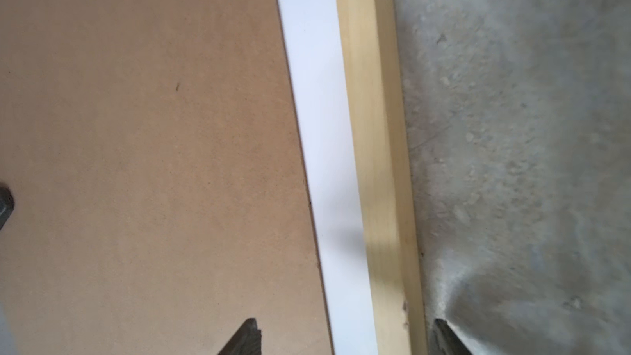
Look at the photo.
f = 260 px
The approach depth from the fingertips to the brown board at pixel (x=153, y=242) is about 89 millimetres.
With respect to the gripper tips, the lateral displacement of the brown board is 135 millimetres to the left.
